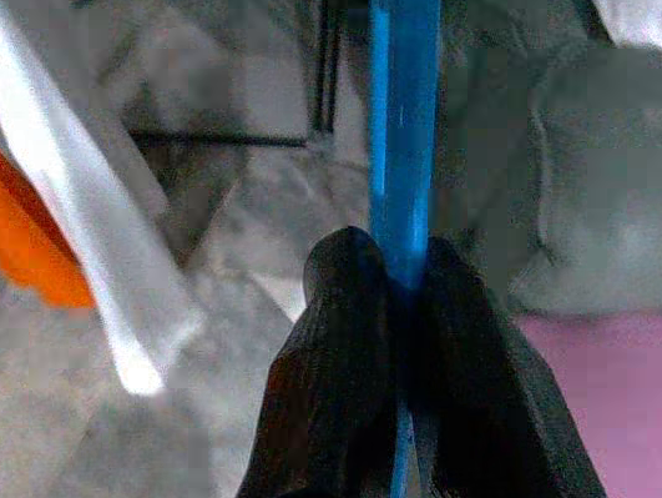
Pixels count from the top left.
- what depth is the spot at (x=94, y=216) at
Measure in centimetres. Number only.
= 49.3
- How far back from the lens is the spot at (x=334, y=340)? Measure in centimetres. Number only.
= 6.6
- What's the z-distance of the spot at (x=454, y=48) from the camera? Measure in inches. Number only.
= 25.7
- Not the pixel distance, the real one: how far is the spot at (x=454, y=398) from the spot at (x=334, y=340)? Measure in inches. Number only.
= 0.7
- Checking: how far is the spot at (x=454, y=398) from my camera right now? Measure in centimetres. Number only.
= 6.2
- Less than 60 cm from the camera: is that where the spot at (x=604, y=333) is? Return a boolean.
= True
